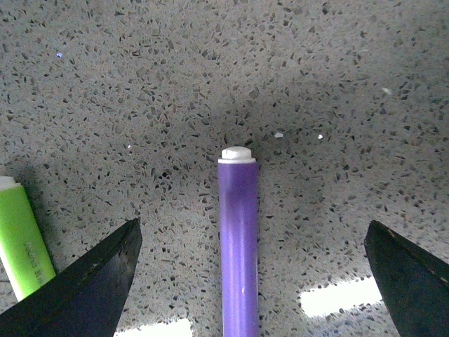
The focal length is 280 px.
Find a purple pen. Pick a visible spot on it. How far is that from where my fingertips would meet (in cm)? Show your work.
Where the fingertips would meet: pixel (248, 231), depth ~ 10.2 cm
Purple pen: pixel (237, 168), depth ~ 11.0 cm
Ahead = object depth - fingertip depth = 11.0 - 10.2 = 0.8 cm
Right of the fingertips ~ -0.4 cm
Down from the fingertips ~ -2.3 cm
Total distance = sqrt(ahead**2 + right**2 + down**2) = sqrt(0.8**2 + (-0.4)**2 + (-2.3)**2) = 2.5 cm
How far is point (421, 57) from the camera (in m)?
0.113
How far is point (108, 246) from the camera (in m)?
0.081
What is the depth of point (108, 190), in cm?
12.4
